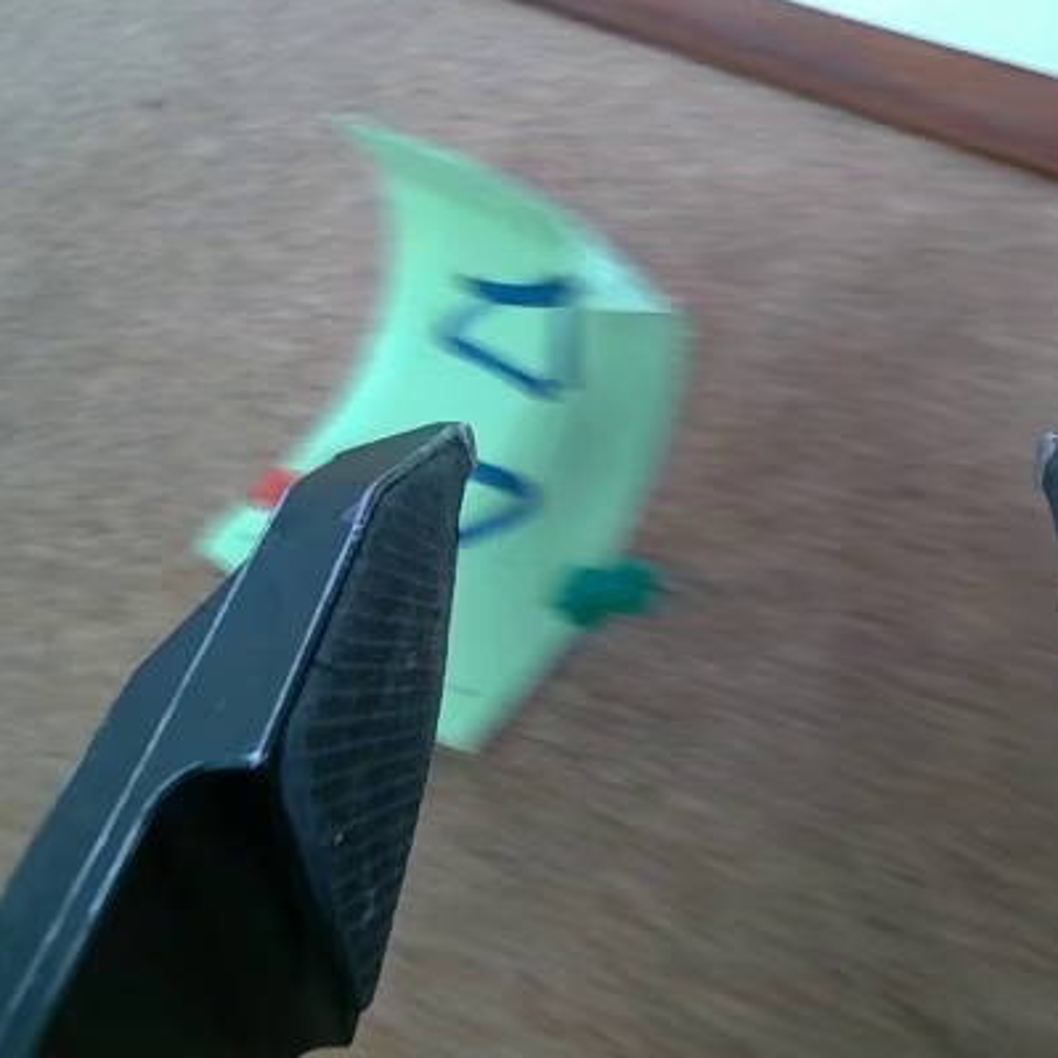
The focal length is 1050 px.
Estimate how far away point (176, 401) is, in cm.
17.3
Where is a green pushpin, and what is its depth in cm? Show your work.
Position in the image: (603, 587)
Edges: (555, 607), (659, 577)
Span in pixels = sqrt((659 - 555)**2 + (607 - 577)**2) = 108 px
Real span ~ 1.5 cm
Distance = focal length * real span / span in pixels = 1050 * 1.5 / 108 = 14.6 cm
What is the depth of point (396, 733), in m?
0.078
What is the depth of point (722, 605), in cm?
13.8
